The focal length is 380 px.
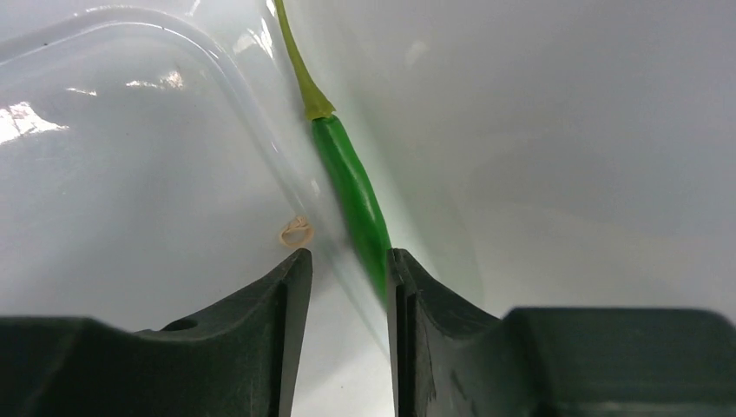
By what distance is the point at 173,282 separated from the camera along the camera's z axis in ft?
0.440

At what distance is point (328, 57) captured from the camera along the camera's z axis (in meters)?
0.139

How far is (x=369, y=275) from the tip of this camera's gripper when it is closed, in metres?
0.030

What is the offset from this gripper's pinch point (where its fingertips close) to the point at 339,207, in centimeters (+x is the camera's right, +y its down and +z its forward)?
(-0.4, -1.9, 1.3)

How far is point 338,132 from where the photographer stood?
0.481ft

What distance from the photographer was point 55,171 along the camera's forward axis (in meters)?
0.111

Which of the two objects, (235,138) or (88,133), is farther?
(235,138)

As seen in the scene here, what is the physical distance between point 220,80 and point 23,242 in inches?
3.02

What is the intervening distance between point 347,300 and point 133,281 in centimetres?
8.7

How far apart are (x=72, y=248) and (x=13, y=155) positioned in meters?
0.031

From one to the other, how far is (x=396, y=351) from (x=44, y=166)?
0.119m

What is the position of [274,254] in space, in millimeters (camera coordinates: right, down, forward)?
(-38, 17, 152)

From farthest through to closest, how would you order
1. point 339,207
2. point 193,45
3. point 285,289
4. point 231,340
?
point 339,207 → point 193,45 → point 285,289 → point 231,340

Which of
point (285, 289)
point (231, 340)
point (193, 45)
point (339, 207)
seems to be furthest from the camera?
point (339, 207)

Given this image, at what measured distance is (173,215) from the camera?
0.425 feet

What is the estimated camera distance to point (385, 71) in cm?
13.6

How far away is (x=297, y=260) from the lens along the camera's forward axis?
127 mm

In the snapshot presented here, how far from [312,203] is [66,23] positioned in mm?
94

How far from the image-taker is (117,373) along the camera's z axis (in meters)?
0.037

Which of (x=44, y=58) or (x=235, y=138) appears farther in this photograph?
(x=235, y=138)

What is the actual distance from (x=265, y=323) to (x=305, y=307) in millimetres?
59

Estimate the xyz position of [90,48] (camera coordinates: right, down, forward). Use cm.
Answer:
(-8.2, -4.8, 10.9)

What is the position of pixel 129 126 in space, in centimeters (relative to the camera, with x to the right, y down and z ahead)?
(-7.5, -2.7, 11.8)

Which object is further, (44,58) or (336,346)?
(336,346)

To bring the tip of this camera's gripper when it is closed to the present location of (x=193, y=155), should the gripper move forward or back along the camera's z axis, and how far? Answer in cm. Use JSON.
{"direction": "back", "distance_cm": 2.0}

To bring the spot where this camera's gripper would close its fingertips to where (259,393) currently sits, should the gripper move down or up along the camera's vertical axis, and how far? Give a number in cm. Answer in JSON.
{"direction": "down", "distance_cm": 2.0}

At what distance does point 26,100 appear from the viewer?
10.4 centimetres
